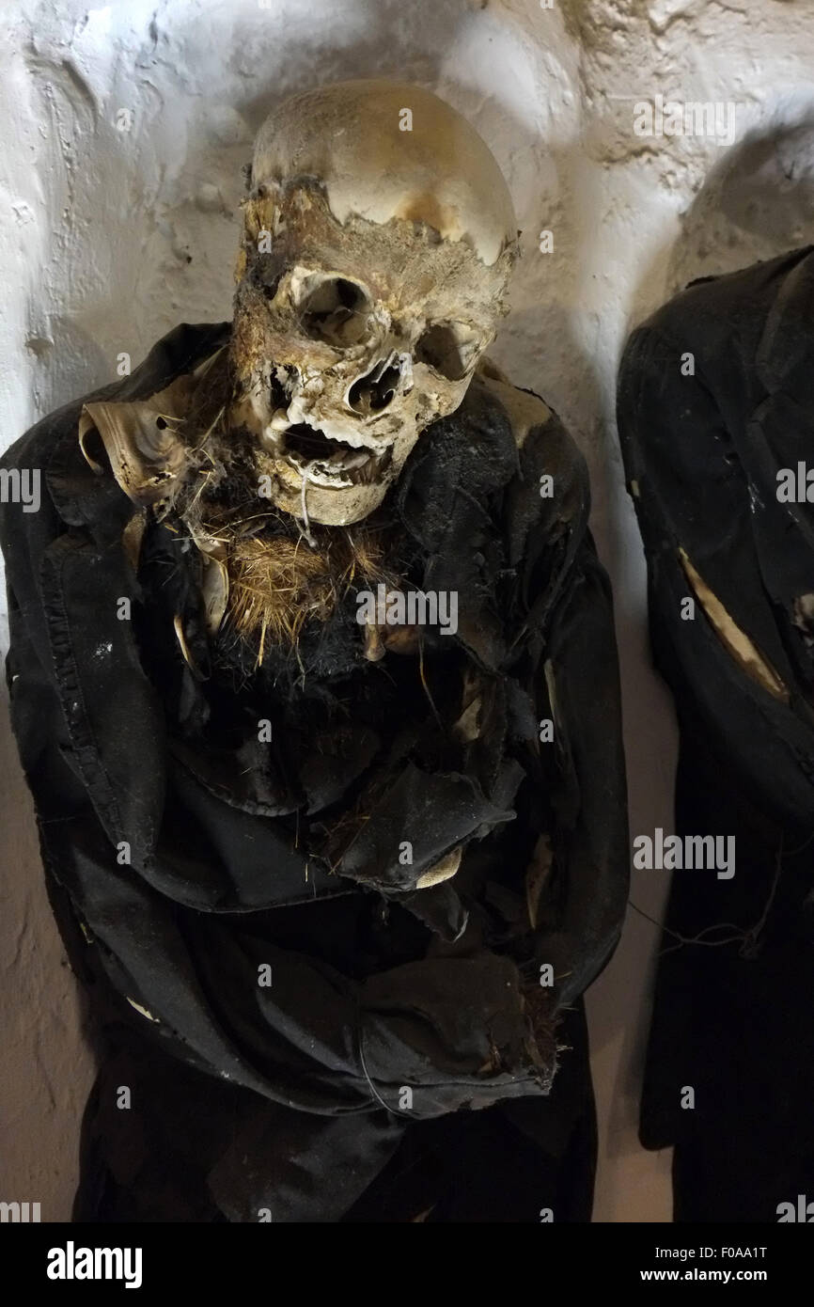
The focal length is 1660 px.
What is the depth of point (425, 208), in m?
0.740
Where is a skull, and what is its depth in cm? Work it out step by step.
Pixel: (362, 289)
Edge pixels: (315, 520), (401, 86)
Apparent size = sqrt((401 - 315)^2 + (520 - 86)^2) = 442 px
Physical size ≈ 20.5 cm
Depth = focal length * physical size / apparent size = 1660 * 20.5 / 442 = 77.0 cm
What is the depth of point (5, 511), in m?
0.846
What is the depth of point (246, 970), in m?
0.882
